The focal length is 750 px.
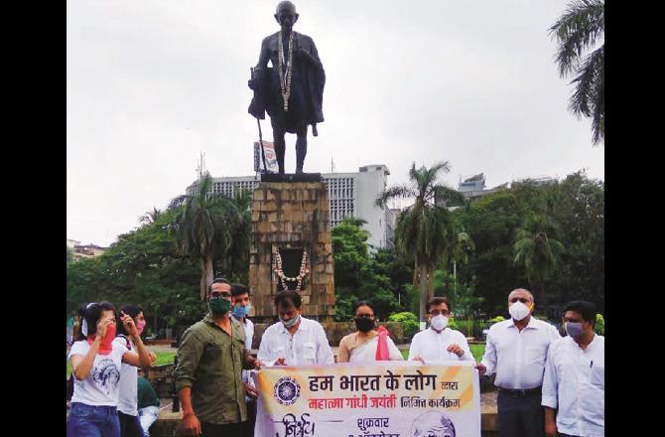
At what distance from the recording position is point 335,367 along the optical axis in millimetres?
6336

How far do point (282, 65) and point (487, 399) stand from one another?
271 inches

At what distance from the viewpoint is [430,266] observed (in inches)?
1539

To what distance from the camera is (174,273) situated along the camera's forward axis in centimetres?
4338

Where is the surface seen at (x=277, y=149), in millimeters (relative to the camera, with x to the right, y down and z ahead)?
(-996, -1247, 13625)

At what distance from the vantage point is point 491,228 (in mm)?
53562

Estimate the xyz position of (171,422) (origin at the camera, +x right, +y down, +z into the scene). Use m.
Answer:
(-1.58, 1.99, 7.36)

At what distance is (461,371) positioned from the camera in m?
6.48

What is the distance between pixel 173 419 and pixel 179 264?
3719 cm

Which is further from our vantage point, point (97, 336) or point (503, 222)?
point (503, 222)

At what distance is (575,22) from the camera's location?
70.8 ft

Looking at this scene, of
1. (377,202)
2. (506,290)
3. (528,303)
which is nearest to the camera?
(528,303)

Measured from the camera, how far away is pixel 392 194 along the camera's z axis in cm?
3803

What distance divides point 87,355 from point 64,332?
434 millimetres

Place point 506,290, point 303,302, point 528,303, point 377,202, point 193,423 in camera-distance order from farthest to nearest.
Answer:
point 506,290 → point 377,202 → point 303,302 → point 528,303 → point 193,423

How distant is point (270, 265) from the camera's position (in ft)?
43.5

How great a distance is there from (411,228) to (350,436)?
32.0 meters

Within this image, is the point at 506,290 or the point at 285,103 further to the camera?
the point at 506,290

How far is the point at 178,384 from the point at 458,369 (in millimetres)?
2407

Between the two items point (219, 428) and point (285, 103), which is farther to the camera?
point (285, 103)

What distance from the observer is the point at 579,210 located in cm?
4866

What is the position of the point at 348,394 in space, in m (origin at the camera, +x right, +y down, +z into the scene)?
(0.14, 1.47, 6.30)

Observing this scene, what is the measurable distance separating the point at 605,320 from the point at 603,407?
677 mm
